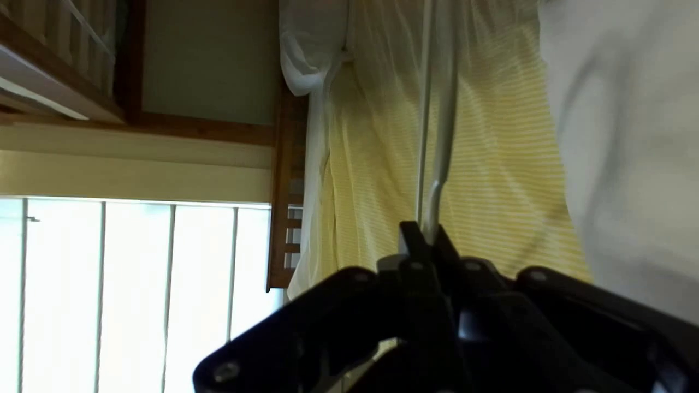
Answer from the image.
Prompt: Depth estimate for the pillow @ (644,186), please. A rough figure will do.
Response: roughly 8 in

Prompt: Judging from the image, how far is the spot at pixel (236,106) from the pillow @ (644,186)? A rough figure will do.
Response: roughly 59 in

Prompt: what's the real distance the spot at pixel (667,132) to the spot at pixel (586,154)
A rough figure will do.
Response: roughly 2 in

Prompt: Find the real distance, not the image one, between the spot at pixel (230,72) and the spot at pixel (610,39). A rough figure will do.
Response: roughly 59 in

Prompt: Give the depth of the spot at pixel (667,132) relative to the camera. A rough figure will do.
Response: roughly 8 in

